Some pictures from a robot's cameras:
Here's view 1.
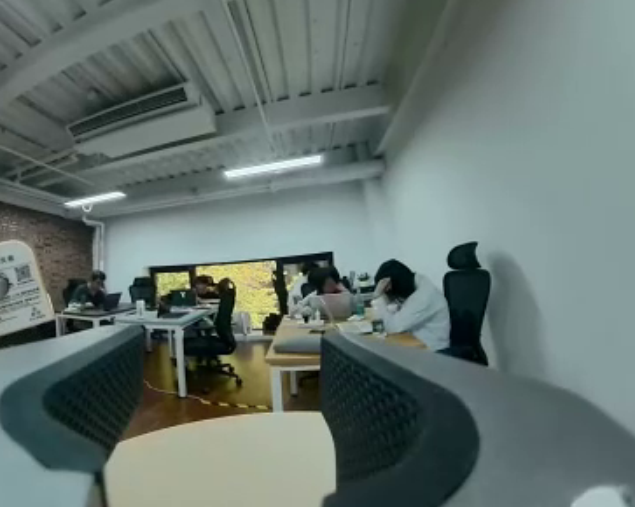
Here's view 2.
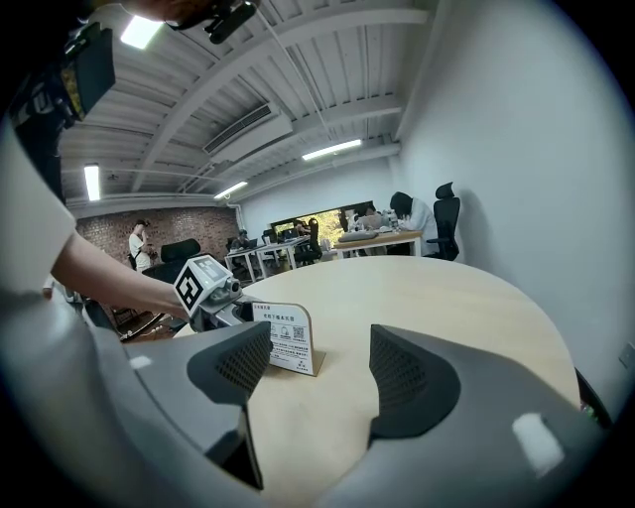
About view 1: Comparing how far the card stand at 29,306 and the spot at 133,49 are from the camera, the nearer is the card stand at 29,306.
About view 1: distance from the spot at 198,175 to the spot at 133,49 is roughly 2.7 m
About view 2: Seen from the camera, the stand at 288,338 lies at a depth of 0.2 m.
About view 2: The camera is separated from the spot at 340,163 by 3.2 m.
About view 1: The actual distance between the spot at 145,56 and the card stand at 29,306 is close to 2.2 m.
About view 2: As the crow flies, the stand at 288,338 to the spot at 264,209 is 5.0 m.
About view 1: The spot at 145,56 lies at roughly 1.4 m from the camera.
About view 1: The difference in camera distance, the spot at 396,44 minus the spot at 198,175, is -1.9 m.
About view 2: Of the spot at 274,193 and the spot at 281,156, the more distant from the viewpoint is the spot at 274,193.
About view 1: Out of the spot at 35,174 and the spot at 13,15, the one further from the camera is the spot at 35,174.
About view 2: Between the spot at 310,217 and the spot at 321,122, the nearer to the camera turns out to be the spot at 321,122.
